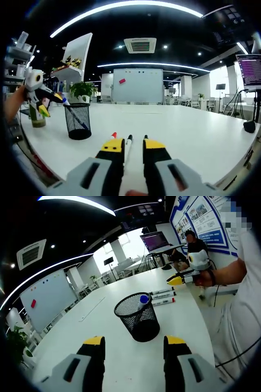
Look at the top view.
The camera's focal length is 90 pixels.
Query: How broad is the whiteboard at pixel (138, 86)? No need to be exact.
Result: 60 centimetres
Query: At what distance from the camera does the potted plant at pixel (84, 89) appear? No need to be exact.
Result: 88 centimetres
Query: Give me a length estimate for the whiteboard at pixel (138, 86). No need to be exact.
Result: 89 centimetres
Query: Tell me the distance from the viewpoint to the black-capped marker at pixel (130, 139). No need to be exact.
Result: 20 centimetres
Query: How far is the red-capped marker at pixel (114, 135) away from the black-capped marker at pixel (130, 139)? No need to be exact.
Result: 5 centimetres
